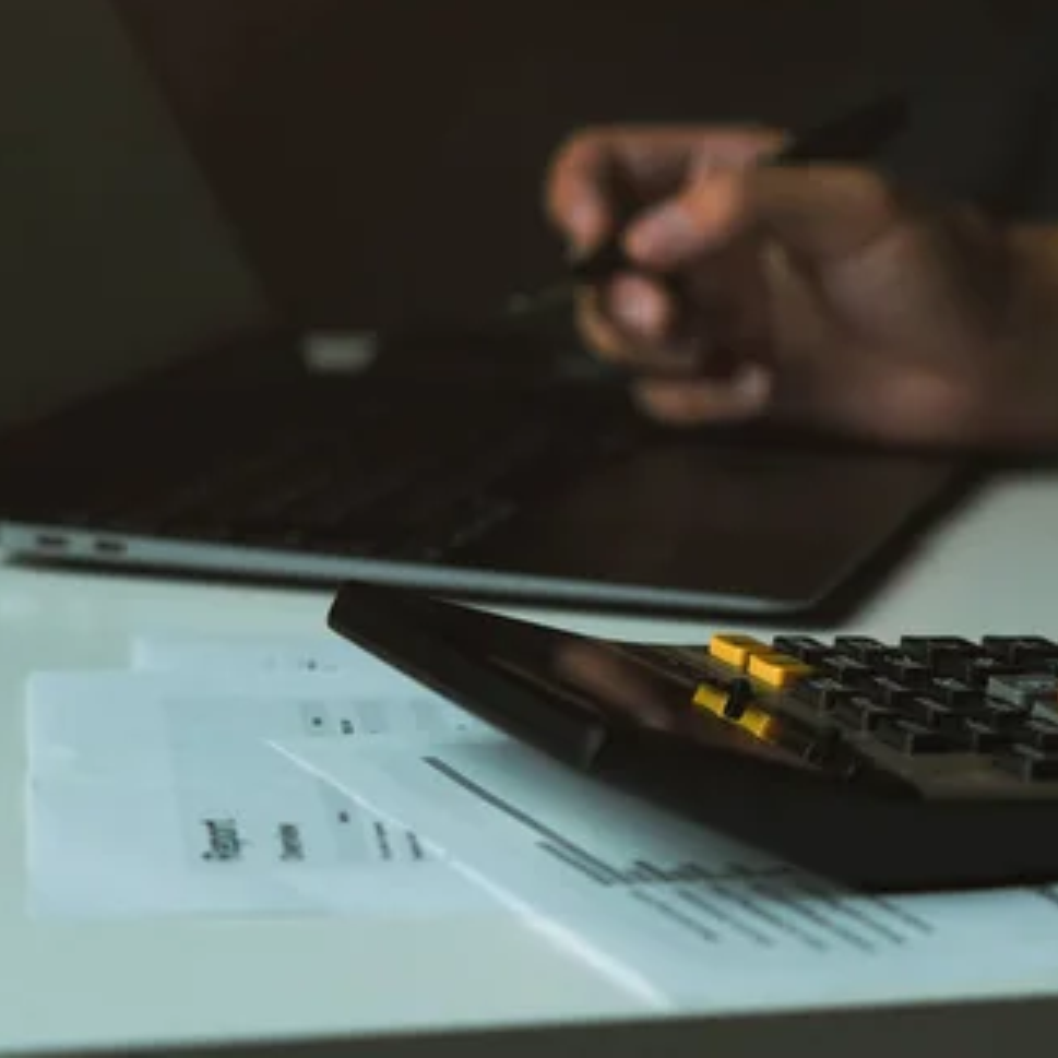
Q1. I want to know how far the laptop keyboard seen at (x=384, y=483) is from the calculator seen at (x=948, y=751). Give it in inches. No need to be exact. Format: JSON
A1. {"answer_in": 10}

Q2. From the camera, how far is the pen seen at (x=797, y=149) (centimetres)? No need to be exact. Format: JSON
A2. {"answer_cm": 102}

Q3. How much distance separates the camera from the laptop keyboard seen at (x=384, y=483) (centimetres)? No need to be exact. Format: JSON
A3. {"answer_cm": 87}

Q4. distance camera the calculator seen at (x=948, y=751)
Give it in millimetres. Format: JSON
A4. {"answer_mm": 660}

